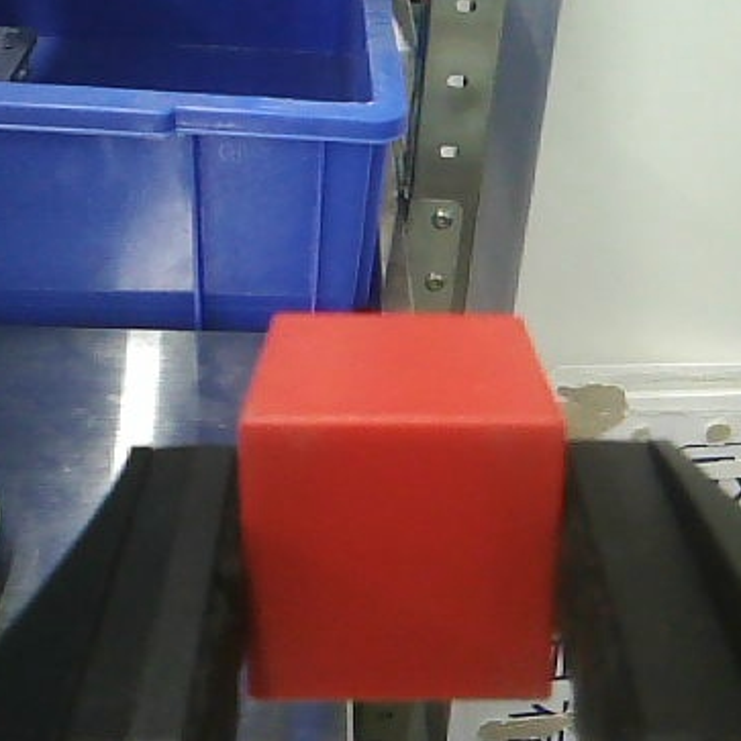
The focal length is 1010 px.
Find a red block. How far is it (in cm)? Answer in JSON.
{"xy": [405, 435], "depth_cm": 9.9}
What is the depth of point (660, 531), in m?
0.10
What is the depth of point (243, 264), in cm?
55.4
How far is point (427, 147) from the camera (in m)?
0.68
